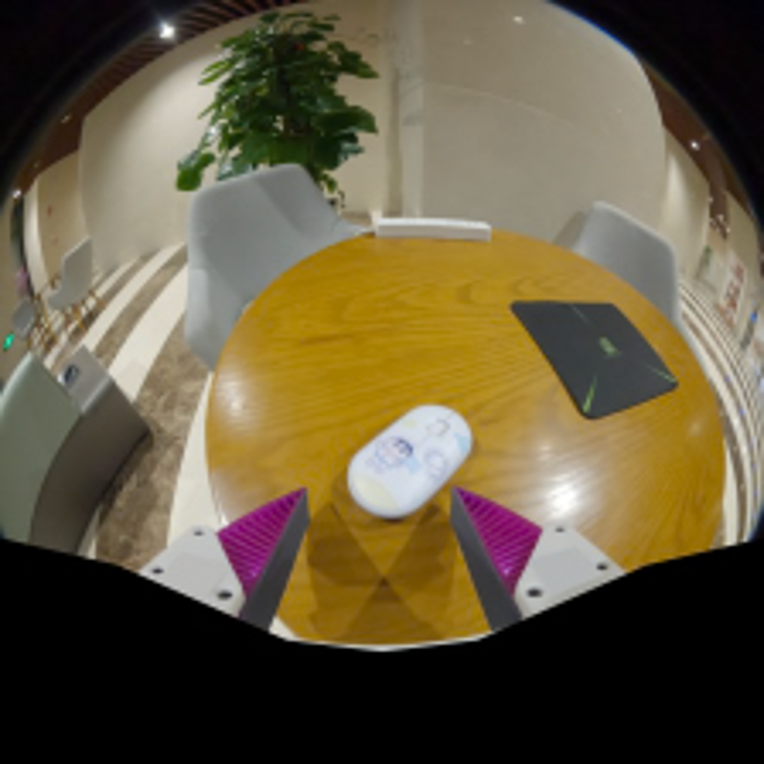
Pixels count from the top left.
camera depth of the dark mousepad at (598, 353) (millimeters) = 307
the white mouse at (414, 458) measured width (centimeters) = 6
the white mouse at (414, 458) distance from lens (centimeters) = 20
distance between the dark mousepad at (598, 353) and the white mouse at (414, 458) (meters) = 0.29
